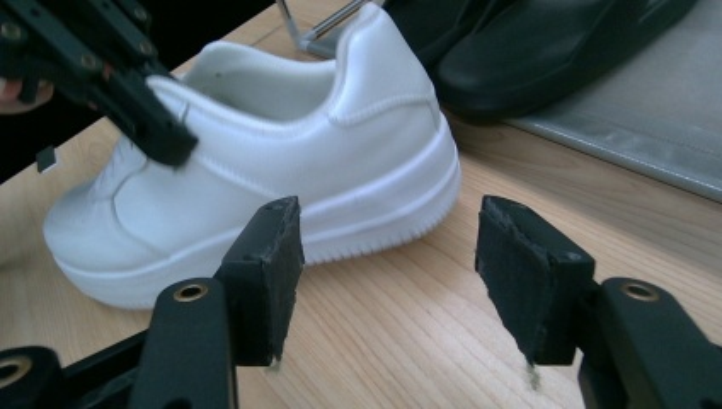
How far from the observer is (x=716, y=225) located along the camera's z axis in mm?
182

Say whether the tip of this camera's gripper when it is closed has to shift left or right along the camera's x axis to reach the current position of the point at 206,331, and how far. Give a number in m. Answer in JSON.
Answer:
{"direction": "left", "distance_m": 0.033}

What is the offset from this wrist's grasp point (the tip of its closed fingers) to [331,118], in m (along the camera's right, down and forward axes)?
(-0.021, -0.044, 0.050)

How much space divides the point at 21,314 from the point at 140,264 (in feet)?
0.523

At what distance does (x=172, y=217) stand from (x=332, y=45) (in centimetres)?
27.1

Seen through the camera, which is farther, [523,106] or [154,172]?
[523,106]

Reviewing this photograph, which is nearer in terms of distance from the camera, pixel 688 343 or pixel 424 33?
pixel 688 343

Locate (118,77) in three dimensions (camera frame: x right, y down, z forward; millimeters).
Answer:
(-98, -51, 149)

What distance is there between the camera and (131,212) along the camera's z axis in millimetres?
197

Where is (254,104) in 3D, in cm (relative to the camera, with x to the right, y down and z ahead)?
(-6.2, -5.8, 21.7)

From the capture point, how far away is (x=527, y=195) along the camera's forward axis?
0.221 m

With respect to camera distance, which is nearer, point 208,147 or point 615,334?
point 615,334

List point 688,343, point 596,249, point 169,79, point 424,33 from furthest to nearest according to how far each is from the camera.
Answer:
point 424,33 → point 596,249 → point 169,79 → point 688,343

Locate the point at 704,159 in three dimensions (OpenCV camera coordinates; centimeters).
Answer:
(18.6, -2.4, 19.9)

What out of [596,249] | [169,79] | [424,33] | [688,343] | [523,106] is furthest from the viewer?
[424,33]

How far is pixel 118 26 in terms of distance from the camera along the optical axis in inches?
6.51

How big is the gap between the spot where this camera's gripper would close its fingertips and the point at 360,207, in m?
0.073

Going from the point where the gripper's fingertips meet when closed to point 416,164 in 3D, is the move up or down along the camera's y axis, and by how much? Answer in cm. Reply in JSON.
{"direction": "up", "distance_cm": 2.6}

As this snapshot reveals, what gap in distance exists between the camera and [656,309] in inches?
2.47

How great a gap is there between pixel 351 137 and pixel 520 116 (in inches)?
5.51

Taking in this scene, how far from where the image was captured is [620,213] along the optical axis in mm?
198

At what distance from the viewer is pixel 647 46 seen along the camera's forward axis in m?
0.265

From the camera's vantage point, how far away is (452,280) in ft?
0.662

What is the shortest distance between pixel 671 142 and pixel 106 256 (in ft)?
1.079

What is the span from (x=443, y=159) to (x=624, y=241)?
0.335ft

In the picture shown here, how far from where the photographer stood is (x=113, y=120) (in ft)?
0.508

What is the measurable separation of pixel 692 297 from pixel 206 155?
0.754 ft
